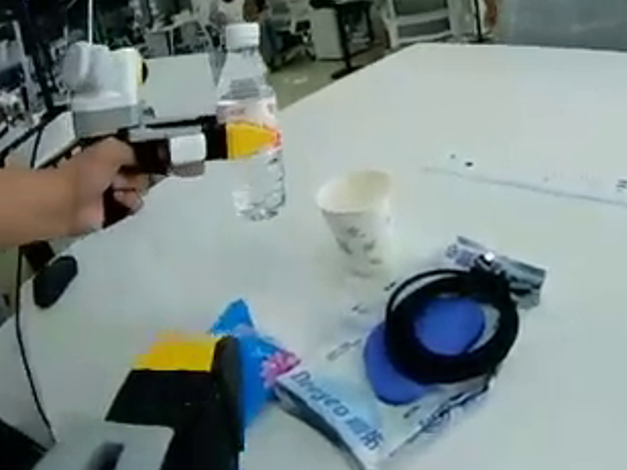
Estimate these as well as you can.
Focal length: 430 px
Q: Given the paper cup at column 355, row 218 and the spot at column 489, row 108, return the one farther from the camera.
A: spot at column 489, row 108
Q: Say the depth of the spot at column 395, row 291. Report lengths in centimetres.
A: 35.1
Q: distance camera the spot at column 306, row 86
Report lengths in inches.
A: 148.2
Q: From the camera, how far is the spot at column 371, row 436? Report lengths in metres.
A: 0.277
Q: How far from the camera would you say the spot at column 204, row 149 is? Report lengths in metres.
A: 0.343
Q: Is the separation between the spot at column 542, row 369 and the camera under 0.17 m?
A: No.
